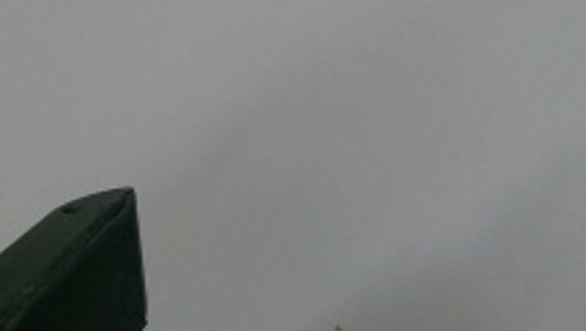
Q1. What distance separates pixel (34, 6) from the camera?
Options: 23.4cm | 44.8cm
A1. 23.4cm

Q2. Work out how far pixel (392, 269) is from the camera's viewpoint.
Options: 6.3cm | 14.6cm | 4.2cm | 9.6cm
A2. 14.6cm

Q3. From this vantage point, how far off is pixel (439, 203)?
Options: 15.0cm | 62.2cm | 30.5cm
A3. 15.0cm

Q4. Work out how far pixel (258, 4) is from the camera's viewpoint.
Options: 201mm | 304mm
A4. 201mm

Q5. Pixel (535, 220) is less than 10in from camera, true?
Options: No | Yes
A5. Yes

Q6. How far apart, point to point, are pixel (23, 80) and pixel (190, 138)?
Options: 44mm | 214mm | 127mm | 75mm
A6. 75mm

